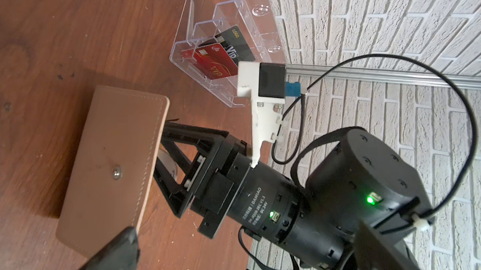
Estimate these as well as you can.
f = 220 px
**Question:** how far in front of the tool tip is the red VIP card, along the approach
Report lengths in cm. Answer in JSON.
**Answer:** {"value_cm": 24.2}

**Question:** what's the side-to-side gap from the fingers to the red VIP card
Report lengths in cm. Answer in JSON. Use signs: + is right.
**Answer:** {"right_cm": -4.3}

